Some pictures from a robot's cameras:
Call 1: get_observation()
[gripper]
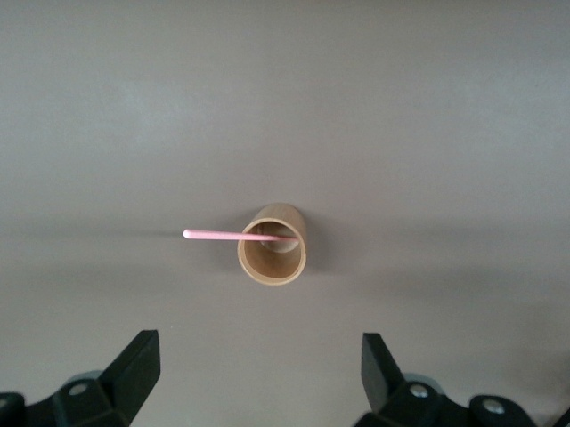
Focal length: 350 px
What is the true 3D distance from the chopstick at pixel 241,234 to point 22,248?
About 41.1 centimeters.
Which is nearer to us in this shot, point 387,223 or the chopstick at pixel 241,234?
The chopstick at pixel 241,234.
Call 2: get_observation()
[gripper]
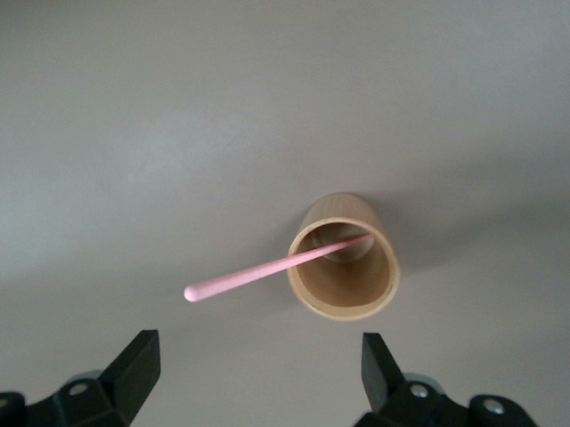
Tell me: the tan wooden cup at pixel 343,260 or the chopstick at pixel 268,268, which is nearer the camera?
The chopstick.
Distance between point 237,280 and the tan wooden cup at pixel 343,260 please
About 18.0 centimeters.
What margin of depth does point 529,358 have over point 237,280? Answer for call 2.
About 16.4 centimeters.
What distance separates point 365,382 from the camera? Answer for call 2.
About 14.1 centimeters.
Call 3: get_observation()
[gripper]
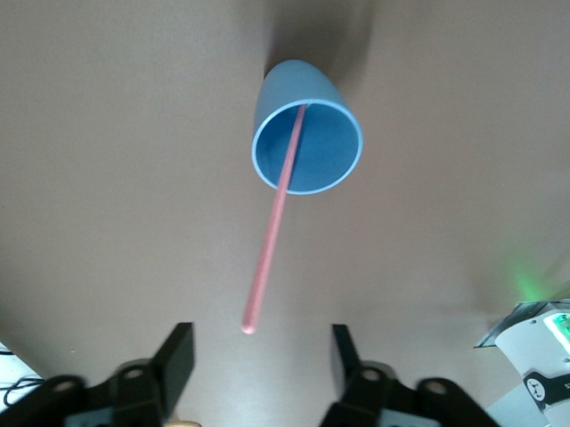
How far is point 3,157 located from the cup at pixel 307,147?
About 29.7 centimeters.
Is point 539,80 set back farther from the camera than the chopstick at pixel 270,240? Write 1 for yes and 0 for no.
1
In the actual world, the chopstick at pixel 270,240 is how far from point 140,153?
About 20.7 centimeters.
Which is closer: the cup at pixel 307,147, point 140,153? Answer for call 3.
The cup at pixel 307,147.
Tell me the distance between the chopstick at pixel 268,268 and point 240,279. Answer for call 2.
About 2.6 centimeters.
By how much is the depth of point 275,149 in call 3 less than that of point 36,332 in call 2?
18.6 centimeters.
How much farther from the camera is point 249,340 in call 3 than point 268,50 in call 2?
29.0 centimeters.
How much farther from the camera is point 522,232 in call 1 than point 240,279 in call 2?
29.6 centimeters.
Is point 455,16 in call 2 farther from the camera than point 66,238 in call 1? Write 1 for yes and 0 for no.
0
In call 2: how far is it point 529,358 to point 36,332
About 60.8 centimeters.
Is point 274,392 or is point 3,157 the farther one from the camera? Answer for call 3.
Point 274,392.
